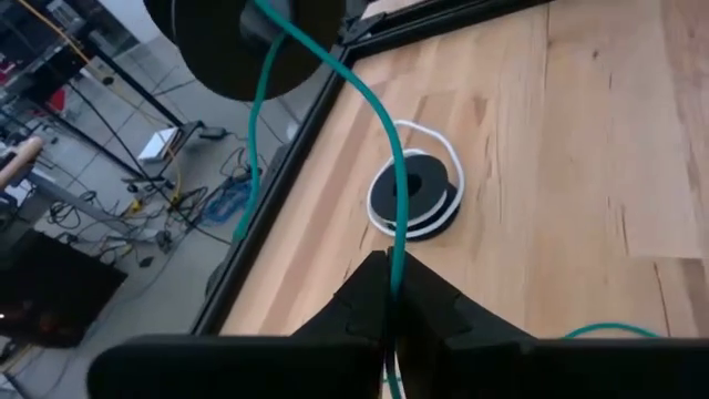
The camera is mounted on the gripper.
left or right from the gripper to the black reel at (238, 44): left
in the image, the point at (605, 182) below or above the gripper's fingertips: above
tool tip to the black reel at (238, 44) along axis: 42 mm
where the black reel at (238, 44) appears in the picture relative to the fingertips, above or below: above
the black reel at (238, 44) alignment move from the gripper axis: 53 mm to the left / 65 mm up
